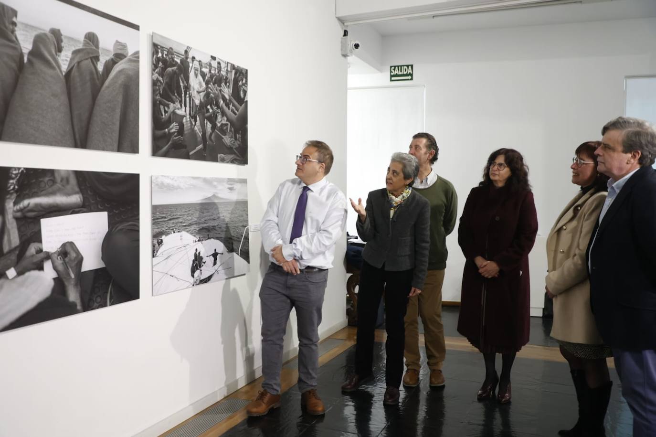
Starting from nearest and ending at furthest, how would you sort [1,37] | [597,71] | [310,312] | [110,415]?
[1,37] < [110,415] < [310,312] < [597,71]

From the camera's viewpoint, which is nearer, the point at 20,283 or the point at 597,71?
the point at 20,283

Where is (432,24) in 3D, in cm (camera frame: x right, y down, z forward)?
(124, -229, 640)

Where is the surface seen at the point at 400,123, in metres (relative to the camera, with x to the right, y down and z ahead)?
(0.94, -1.22, 6.98)

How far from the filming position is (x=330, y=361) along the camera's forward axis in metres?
4.31

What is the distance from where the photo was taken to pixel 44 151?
2.24 meters

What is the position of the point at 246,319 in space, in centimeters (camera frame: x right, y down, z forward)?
(-57, 70, 377)

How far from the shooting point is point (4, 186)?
2.09 m

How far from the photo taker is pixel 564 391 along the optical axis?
3.68 metres

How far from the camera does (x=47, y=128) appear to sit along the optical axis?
225 centimetres

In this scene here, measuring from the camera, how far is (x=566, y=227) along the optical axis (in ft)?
9.13

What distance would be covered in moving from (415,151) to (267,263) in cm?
135

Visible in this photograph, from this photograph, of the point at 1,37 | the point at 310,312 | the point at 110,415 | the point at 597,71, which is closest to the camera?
the point at 1,37

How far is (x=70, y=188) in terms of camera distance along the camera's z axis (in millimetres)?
2348

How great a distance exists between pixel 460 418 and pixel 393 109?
15.1 ft

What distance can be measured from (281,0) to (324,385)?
286 centimetres

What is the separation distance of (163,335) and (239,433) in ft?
2.25

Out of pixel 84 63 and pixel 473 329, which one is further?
pixel 473 329

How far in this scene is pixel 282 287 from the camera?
10.7ft

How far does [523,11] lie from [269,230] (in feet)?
14.1

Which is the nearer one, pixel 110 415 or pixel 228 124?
pixel 110 415

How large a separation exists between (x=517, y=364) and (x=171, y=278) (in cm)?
281

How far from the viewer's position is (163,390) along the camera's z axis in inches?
117
